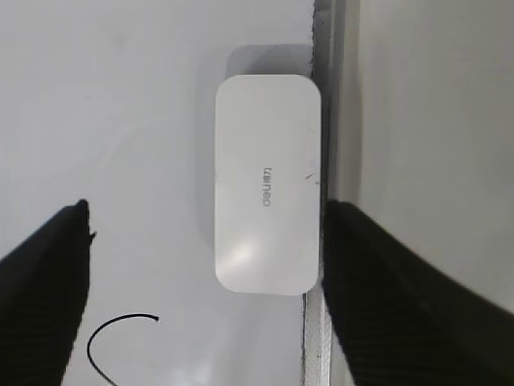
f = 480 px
the white eraser end-to-end length ... 0.129 m
the white eraser width across ... 0.060 m
the white eraser distance to camera ... 0.275 m
